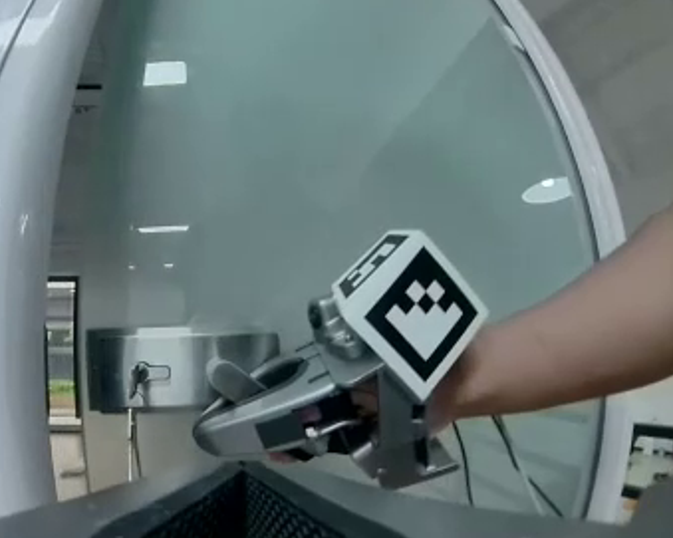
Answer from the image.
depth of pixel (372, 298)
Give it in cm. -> The distance from the camera to pixel (372, 298) comes out to 16.3 cm.
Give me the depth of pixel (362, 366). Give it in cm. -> The photo places pixel (362, 366) at a depth of 16.8 cm.
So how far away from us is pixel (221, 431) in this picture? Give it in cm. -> From the viewpoint of this photo, pixel (221, 431) is 16.3 cm away.
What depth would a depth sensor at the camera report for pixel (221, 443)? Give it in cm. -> By my estimate, pixel (221, 443) is 16.3 cm from the camera.
